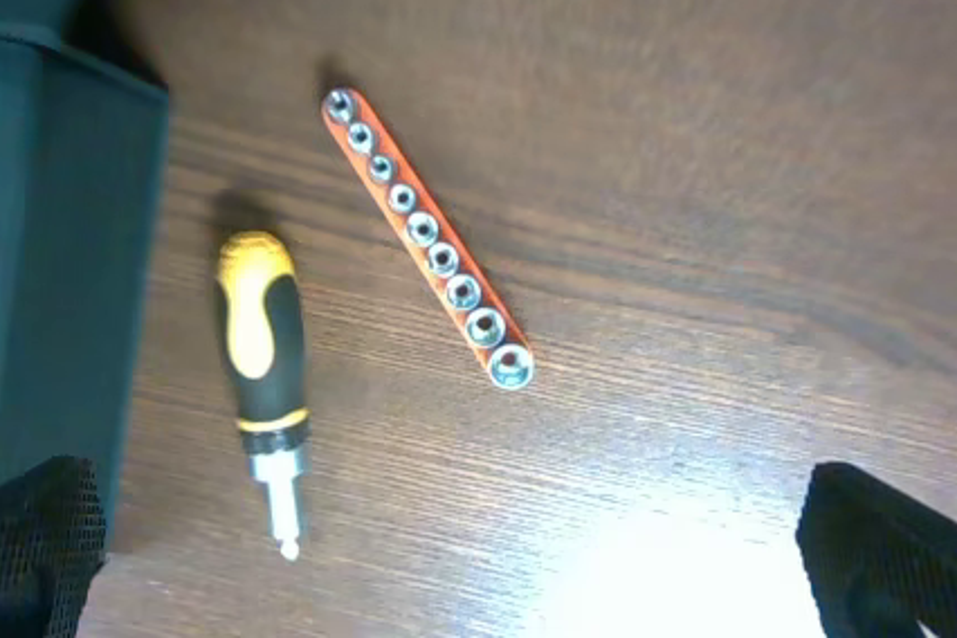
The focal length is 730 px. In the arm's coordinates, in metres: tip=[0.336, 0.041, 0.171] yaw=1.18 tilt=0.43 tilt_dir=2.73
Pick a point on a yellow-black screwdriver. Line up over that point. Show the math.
Yellow-black screwdriver: at (259, 302)
Where the gripper would land: (446, 322)
Error right in the picture ≈ -0.062 m
Error up in the picture ≈ 0.010 m
Picture right, in the arm's axes = (cos(yaw), sin(yaw)) = (cos(1.18), sin(1.18)) = (0.381, 0.925)
Picture up, in the arm's axes = (-sin(yaw), cos(yaw)) = (-0.925, 0.381)
Move = error right · picture right + error up · picture up = -0.062 · (0.381, 0.925) + 0.010 · (-0.925, 0.381) = (-0.033, -0.054) m
New position = tip + move = (0.336, 0.041) + (-0.033, -0.054) = (0.303, -0.013) m
Distance to move = √((-0.033)² + (-0.054)²) = 0.063 m
Lined up already (within 0.02 m)? 0.063 ≥ 0.02, so no
